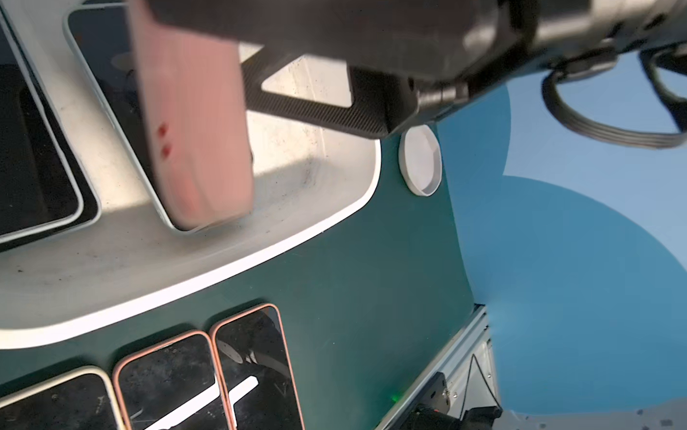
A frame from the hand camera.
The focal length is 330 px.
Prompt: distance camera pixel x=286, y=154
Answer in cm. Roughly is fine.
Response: 35 centimetres

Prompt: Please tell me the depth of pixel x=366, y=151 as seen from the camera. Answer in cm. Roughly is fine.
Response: 34 centimetres

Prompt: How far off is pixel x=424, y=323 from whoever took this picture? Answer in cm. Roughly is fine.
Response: 53 centimetres

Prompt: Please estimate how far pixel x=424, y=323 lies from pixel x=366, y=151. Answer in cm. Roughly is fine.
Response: 31 centimetres

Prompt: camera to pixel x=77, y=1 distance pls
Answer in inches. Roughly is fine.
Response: 9 inches

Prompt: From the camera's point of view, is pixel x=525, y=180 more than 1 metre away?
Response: no

